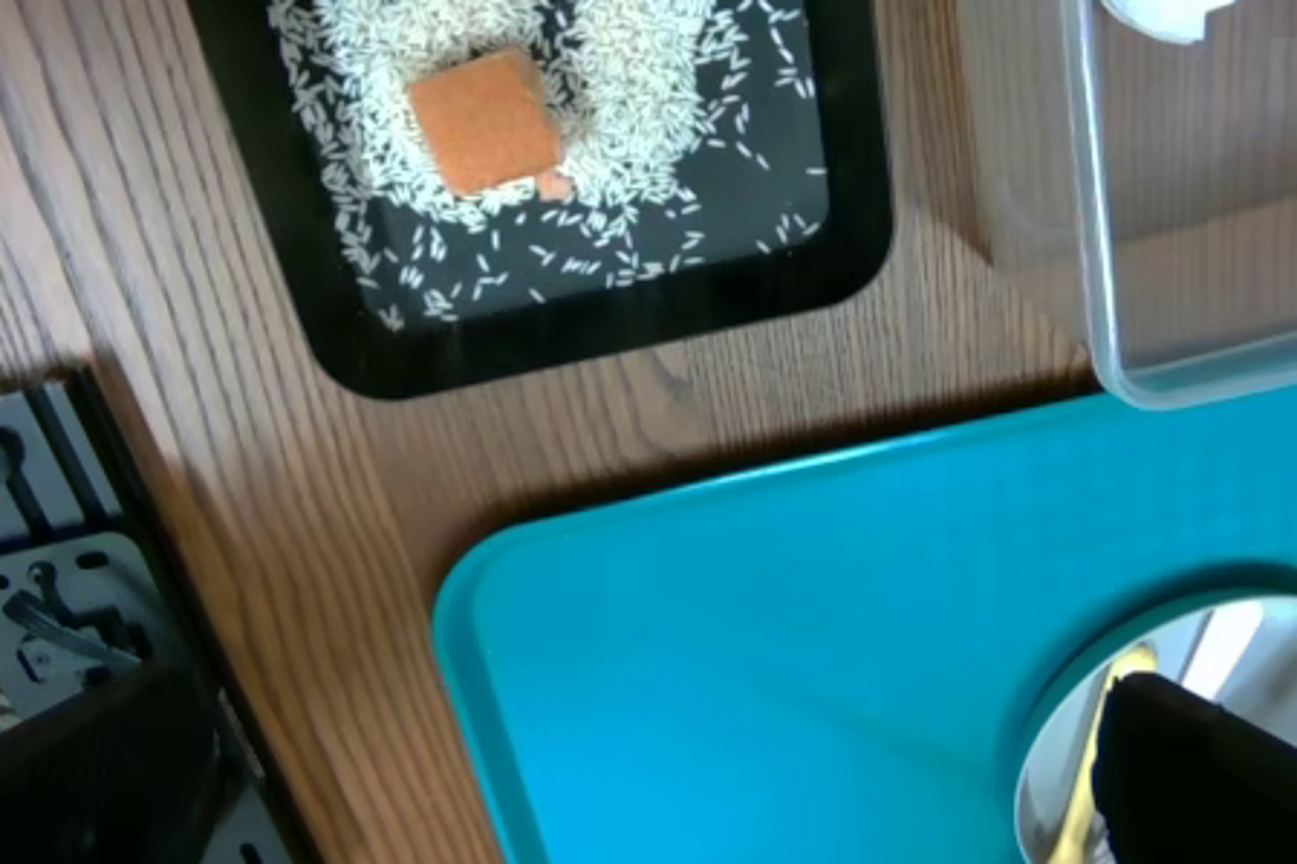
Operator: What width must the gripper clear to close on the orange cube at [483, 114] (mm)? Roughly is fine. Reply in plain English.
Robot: The real-world width of the orange cube at [483, 114] is close to 37 millimeters.
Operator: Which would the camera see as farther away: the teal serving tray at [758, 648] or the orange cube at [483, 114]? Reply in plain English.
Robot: Of the teal serving tray at [758, 648] and the orange cube at [483, 114], the more distant from the viewpoint is the teal serving tray.
